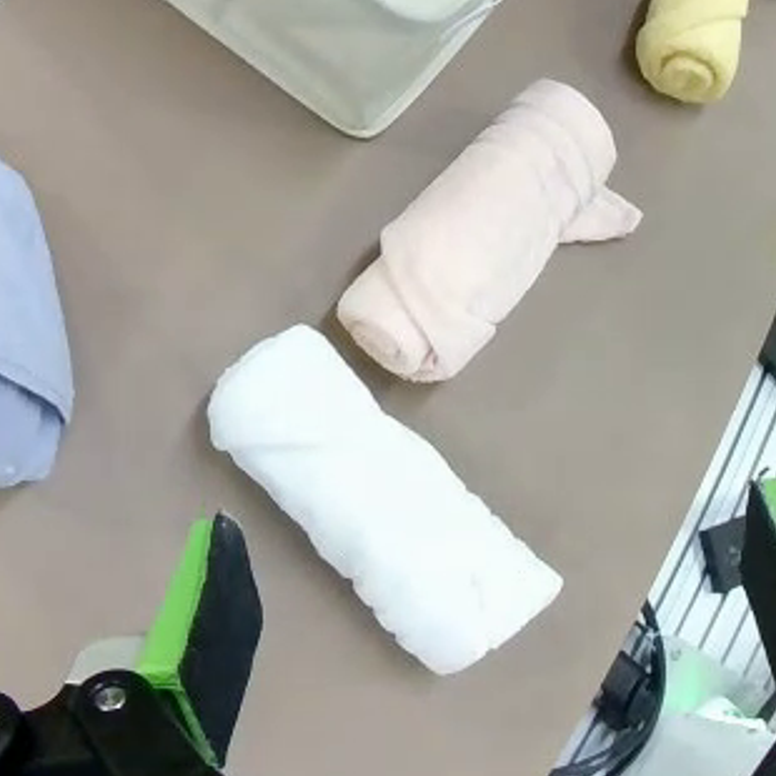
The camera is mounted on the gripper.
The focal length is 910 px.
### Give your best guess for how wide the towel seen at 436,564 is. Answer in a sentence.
From the image, the width of the towel seen at 436,564 is estimated at 0.084 meters.

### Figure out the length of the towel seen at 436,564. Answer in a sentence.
The physical length of the towel seen at 436,564 comes to roughly 0.207 meters.

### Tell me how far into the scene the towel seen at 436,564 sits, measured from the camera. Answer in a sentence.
The camera's distance to the towel seen at 436,564 comes out to 0.459 meters.

